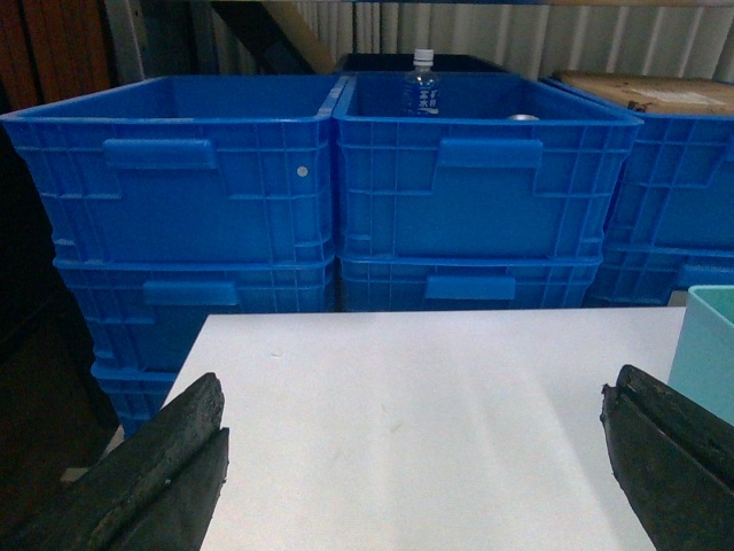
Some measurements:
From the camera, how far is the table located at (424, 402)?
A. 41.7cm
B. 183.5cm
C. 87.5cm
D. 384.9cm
A.
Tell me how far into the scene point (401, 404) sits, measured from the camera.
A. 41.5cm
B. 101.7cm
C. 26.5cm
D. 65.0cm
A.
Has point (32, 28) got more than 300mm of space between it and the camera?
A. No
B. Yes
B.
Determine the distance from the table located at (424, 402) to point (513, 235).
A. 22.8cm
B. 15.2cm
A.
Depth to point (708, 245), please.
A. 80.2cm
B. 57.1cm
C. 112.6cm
B.
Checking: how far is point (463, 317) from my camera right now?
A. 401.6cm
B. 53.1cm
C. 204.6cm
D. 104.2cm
B.
